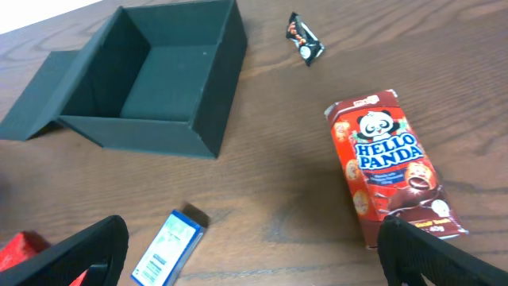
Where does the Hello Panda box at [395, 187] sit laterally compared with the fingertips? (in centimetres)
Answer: Laterally, the Hello Panda box lies away from the gripper tips by 12.2 cm to the right.
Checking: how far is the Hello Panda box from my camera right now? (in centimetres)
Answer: The distance from the camera to the Hello Panda box comes out to 21.8 cm.
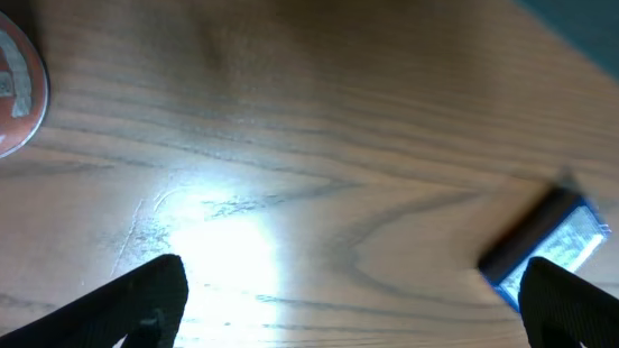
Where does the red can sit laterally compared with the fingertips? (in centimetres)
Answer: Laterally, the red can lies away from the gripper tips by 12.0 cm to the left.
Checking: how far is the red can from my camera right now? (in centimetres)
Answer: The distance from the camera to the red can comes out to 13.0 cm.
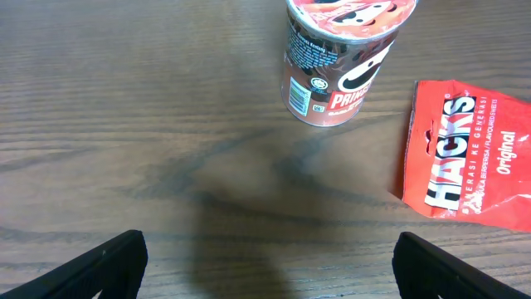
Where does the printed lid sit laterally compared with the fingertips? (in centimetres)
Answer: Laterally, the printed lid lies away from the gripper tips by 4.1 cm to the right.
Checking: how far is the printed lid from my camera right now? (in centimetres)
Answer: The distance from the camera to the printed lid comes out to 12.9 cm.
